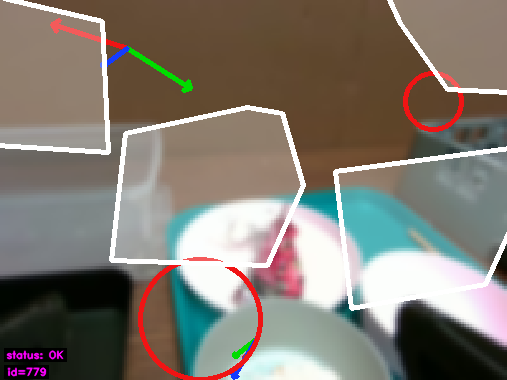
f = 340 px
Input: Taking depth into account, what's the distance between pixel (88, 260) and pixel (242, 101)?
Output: 375 mm.
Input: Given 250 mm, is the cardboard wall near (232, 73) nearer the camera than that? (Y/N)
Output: N.
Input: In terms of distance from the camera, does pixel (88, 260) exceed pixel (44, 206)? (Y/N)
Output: Y.
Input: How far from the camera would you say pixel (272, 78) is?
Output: 580 mm.
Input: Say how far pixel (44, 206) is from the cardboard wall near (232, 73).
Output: 386 mm.
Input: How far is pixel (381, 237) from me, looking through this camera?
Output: 420 mm.
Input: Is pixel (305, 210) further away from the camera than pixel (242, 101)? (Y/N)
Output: N.
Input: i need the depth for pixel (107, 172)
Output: 439 mm.
